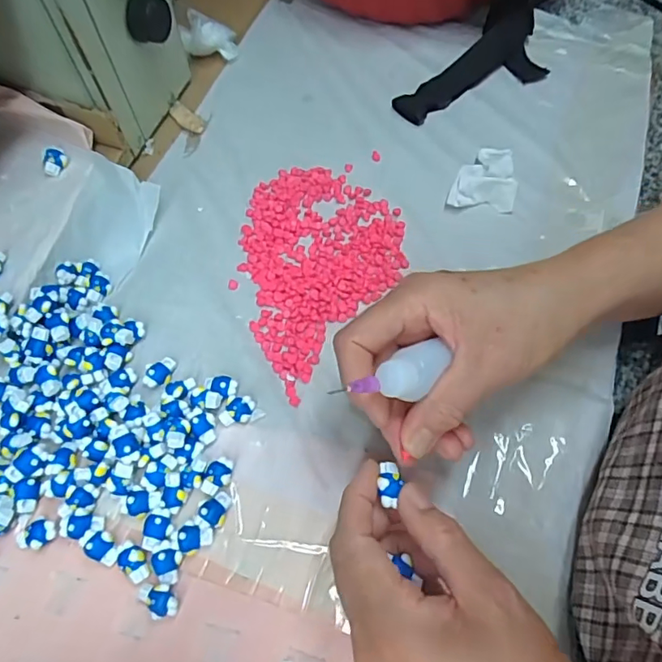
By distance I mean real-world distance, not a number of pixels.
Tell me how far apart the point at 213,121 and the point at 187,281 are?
0.535 feet

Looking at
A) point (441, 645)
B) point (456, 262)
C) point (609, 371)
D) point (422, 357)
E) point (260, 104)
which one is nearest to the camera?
point (441, 645)

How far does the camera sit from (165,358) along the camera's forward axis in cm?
33.0

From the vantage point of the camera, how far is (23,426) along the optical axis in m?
0.302

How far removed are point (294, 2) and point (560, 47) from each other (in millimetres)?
263

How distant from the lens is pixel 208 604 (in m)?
0.271

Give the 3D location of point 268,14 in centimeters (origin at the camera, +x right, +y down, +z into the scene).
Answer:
(-6.1, -31.1, 50.5)

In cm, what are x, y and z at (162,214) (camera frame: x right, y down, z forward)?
(-12.5, -8.7, 38.3)

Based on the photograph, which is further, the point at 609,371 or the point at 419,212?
the point at 419,212

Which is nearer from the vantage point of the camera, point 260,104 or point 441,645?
point 441,645

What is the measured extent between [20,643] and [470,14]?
0.599 meters

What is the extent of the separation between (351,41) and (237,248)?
0.255 meters

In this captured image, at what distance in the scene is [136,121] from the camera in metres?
0.400

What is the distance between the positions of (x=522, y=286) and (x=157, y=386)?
220 millimetres

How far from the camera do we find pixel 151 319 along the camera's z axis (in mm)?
345

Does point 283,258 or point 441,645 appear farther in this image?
point 283,258

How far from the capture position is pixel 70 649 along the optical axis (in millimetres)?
264

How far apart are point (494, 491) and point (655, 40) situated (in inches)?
18.26

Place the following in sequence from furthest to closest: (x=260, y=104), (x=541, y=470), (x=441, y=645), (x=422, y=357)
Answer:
(x=260, y=104) > (x=541, y=470) > (x=422, y=357) > (x=441, y=645)

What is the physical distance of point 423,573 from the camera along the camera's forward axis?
0.241 m

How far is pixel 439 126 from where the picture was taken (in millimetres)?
423

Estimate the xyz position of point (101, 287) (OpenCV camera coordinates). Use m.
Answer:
(-0.157, -0.030, 0.352)

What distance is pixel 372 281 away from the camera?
1.164 ft
